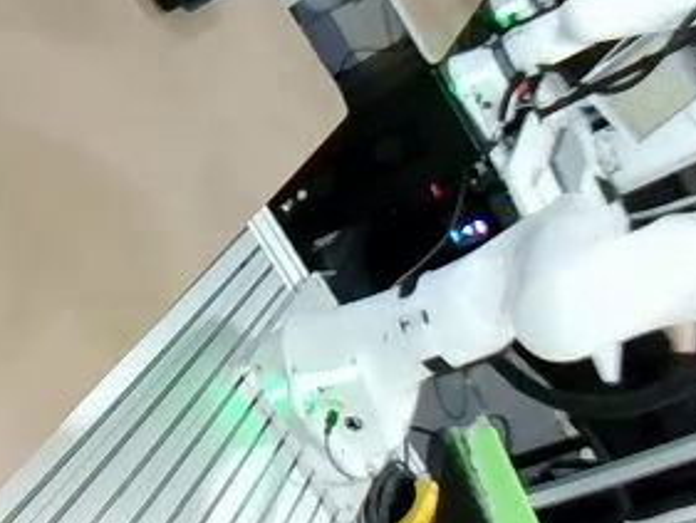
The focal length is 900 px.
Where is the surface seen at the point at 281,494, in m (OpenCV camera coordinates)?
(-0.069, 0.258, 0.971)

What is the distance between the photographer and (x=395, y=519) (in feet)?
3.691

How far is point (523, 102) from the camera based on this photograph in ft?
7.290

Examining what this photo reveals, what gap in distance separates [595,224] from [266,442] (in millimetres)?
424

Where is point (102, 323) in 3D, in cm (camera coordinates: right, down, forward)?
(-17.5, 4.6, 62.8)

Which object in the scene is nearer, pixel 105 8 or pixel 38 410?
pixel 38 410

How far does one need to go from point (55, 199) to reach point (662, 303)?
0.578 metres

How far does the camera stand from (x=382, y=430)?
107.5 centimetres

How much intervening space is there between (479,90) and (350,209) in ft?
1.544

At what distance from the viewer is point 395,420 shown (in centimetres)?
107.3

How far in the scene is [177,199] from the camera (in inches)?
29.80

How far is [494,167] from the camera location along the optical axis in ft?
6.683

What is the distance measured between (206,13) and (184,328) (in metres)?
0.334

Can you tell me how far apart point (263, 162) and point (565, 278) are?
1.063 ft

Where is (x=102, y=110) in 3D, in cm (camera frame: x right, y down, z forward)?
(-20.1, -12.5, 71.6)

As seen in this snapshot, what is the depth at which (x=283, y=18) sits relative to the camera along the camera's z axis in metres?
1.074

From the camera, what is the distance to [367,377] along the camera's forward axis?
103.3 cm

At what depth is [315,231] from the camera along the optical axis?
235.8 cm

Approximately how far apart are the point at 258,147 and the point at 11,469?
48.0 centimetres
